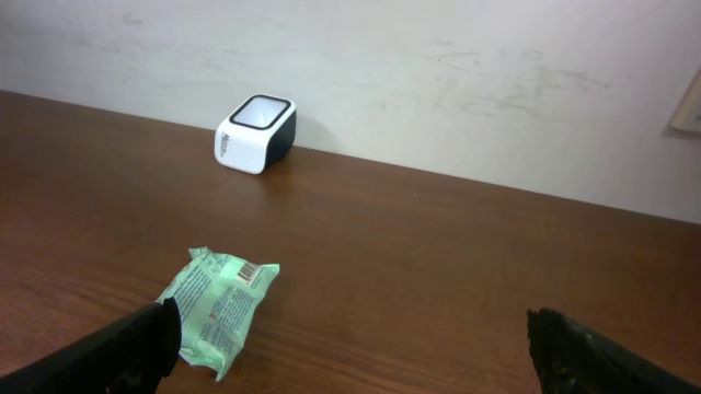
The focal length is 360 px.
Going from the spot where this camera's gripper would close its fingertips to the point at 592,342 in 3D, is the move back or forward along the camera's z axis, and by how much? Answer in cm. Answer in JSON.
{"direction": "back", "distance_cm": 2.3}

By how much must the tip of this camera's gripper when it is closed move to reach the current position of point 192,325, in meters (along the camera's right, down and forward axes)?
(-0.106, 0.054, 0.147)

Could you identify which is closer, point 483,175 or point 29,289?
point 29,289

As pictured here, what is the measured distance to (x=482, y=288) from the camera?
1.215 feet

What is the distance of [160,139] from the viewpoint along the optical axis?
613 mm

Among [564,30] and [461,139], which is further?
[461,139]

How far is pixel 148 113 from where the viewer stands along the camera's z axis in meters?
0.70

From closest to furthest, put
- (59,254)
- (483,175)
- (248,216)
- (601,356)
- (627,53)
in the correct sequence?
1. (601,356)
2. (59,254)
3. (248,216)
4. (627,53)
5. (483,175)

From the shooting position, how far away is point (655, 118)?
505 millimetres

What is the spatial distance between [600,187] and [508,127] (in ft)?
0.59

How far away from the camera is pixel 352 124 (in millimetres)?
613

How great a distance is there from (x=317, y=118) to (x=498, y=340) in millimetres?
448

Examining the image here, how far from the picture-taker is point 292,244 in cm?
40.0

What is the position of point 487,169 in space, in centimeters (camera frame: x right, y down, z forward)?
(23.5, -4.5, 59.3)

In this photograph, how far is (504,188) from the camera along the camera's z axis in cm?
59.0

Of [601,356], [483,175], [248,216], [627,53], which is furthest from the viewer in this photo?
[483,175]

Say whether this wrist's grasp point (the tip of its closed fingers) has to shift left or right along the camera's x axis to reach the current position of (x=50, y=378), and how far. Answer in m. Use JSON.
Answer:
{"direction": "left", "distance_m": 0.050}

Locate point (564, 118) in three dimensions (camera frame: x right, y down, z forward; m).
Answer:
(0.327, -0.116, 0.532)

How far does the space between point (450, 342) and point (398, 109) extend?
15.19 inches

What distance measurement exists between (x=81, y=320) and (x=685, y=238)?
0.74 metres

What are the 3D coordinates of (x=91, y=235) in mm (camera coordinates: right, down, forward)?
(-273, 43, 375)

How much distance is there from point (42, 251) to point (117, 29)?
0.47 meters

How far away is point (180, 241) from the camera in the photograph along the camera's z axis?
383 millimetres

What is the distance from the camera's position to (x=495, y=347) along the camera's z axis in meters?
0.31

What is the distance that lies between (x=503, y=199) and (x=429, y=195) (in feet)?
0.39

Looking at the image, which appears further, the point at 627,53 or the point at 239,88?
the point at 239,88

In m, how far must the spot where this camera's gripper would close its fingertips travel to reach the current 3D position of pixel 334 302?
0.24
